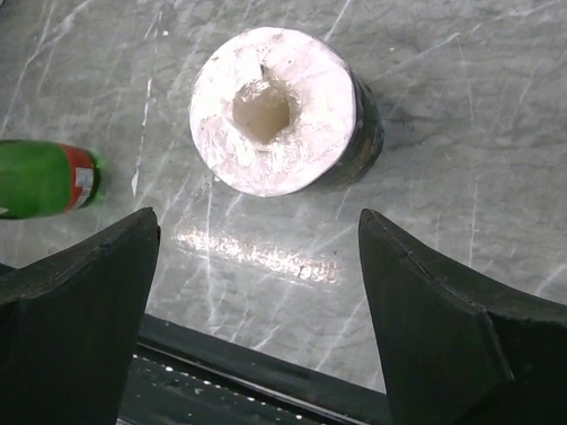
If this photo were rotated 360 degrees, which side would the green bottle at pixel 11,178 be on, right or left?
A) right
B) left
B
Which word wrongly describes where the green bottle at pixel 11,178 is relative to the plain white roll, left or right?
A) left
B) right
B
